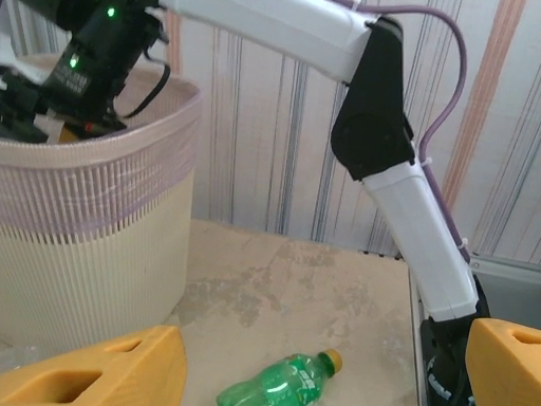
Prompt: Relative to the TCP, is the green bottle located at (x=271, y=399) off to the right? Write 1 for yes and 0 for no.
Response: 0

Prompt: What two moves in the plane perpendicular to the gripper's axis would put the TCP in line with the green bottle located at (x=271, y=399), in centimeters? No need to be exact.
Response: left: 5 centimeters / down: 31 centimeters

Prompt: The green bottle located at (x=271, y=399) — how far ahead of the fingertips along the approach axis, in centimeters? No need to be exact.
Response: 22 centimeters

